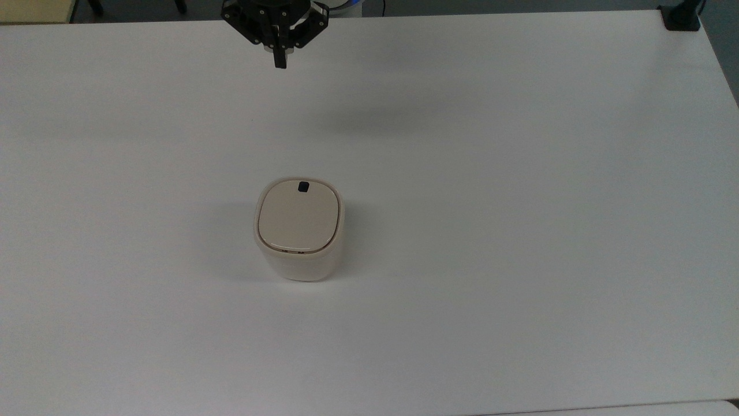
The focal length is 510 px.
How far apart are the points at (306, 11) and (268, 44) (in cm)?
7.3
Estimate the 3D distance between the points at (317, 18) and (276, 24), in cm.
5.1
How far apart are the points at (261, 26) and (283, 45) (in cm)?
4.1
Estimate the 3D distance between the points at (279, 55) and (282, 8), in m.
0.092
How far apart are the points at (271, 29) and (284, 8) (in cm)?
3.9
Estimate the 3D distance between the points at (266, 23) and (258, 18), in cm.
1.2
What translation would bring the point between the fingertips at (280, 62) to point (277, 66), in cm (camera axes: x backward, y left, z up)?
0.9, 0.3, -0.7
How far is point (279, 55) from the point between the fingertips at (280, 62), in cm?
1.5
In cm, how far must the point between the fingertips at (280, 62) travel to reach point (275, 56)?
2.5
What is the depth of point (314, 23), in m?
0.605
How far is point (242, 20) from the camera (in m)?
0.612
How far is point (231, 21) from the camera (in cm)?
60.7
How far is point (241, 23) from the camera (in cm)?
60.9
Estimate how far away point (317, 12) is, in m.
0.600
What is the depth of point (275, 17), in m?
0.599
